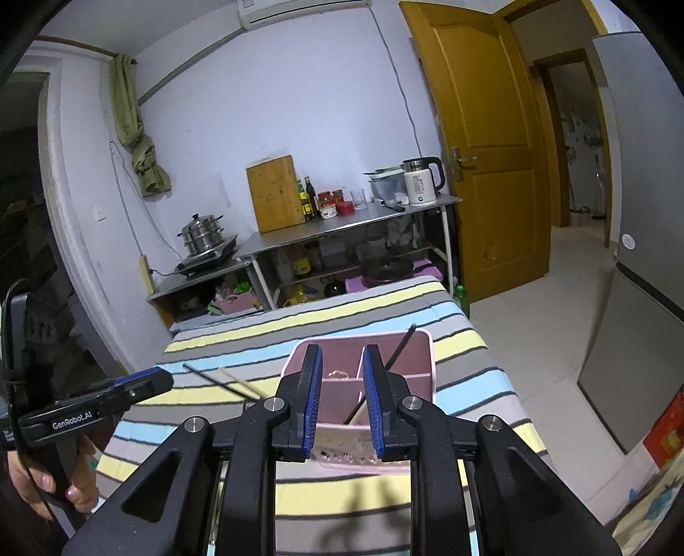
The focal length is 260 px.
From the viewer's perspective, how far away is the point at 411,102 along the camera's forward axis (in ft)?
4.452

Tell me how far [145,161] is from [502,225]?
233.2 cm

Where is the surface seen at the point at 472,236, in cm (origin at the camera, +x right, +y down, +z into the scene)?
(78.0, -29.4, 139.3)

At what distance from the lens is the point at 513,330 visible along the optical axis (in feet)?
4.142

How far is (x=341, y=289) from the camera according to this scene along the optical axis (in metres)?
1.691

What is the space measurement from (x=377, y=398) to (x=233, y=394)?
1.431ft

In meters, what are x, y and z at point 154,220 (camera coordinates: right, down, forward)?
(-1.278, -0.457, 1.450)

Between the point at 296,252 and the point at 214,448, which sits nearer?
the point at 214,448

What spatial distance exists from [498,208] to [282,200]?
132.7cm

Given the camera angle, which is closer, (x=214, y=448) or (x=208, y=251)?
(x=214, y=448)

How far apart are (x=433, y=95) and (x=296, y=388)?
4.973 feet

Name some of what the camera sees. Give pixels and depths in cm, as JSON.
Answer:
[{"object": "caddy", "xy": [420, 364], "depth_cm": 26.4}, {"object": "black chopstick", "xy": [223, 385], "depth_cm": 45.5}]

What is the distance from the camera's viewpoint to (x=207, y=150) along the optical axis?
55.26 inches

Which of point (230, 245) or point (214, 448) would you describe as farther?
point (230, 245)

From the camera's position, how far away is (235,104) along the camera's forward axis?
50.96 inches

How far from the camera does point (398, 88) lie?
1.311 metres

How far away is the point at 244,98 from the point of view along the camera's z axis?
128.5cm

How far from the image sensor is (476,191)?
1279mm
